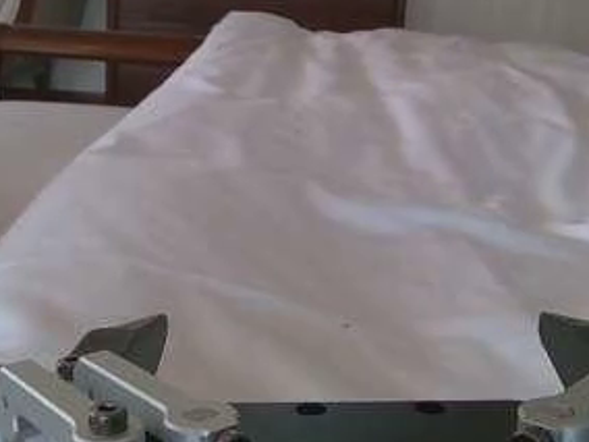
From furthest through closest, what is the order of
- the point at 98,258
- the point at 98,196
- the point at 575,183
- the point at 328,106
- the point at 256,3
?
the point at 256,3, the point at 328,106, the point at 575,183, the point at 98,196, the point at 98,258

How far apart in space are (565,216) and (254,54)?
24.96 inches

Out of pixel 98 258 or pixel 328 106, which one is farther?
pixel 328 106

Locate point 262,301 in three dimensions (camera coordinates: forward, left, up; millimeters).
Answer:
(345, 13, -33)

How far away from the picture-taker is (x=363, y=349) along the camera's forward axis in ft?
1.09

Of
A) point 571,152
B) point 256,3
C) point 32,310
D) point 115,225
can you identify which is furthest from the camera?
point 256,3

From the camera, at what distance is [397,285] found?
0.41 m

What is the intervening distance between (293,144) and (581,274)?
0.28 m

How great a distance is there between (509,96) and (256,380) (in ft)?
2.36

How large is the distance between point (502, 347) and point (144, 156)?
0.28 metres

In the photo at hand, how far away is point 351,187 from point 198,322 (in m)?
0.30

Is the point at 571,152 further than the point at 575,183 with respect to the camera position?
Yes

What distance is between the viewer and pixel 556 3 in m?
3.54

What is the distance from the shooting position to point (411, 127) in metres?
0.76

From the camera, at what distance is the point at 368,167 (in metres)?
0.65

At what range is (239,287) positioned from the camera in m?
0.35

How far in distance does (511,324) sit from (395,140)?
0.38 meters

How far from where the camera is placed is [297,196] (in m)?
0.51

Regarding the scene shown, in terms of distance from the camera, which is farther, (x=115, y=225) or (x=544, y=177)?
(x=544, y=177)

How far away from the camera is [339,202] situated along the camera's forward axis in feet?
1.66

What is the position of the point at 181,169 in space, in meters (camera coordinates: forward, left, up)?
(0.491, 0.067, 0.032)

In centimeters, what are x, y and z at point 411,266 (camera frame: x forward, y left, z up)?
(43.7, -6.2, -2.4)

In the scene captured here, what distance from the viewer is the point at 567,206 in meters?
0.60
